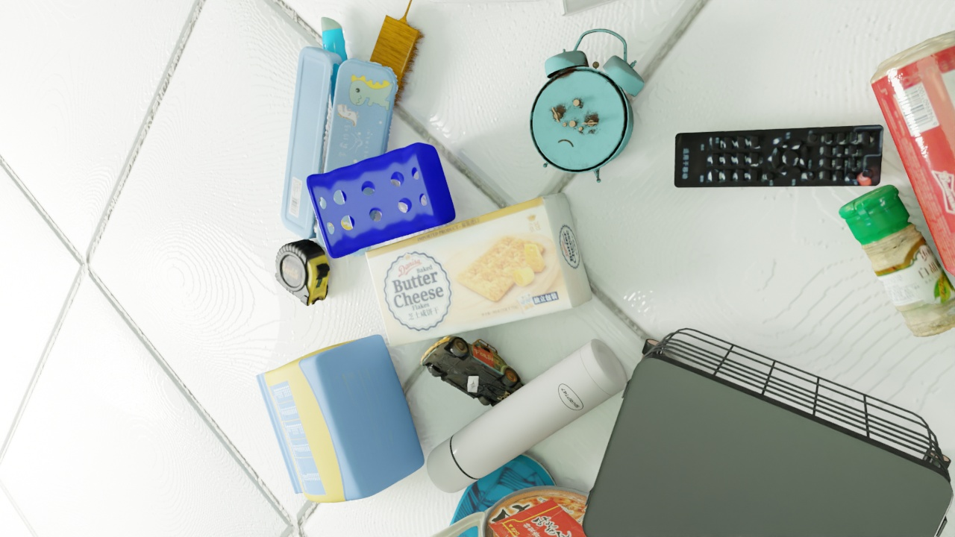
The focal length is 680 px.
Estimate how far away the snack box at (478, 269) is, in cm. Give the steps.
Opposite edges: (377, 299), (580, 247)
True size across the view ≈ 20.3 cm
Size in pixels = √((580 - 377)² + (299 - 247)²) = 210 px
Distance from the camera = focal length × true size / size in pixels = 680 × 20.3 / 210 = 65.7 cm
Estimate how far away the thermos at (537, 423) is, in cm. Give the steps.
Opposite edges: (432, 482), (617, 358)
True size across the view ≈ 21.4 cm
Size in pixels = √((617 - 432)² + (482 - 358)²) = 223 px
Distance from the camera = focal length × true size / size in pixels = 680 × 21.4 / 223 = 65.3 cm
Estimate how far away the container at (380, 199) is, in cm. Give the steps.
Opposite edges: (315, 218), (445, 178)
True size across the view ≈ 13.3 cm
Size in pixels = √((445 - 315)² + (218 - 178)²) = 136 px
Distance from the camera = focal length × true size / size in pixels = 680 × 13.3 / 136 = 66.5 cm
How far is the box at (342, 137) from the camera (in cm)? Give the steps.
Opposite edges: (355, 58), (323, 245)
True size across the view ≈ 20.2 cm
Size in pixels = √((355 - 323)² + (245 - 58)²) = 190 px
Distance from the camera = focal length × true size / size in pixels = 680 × 20.2 / 190 = 72.3 cm
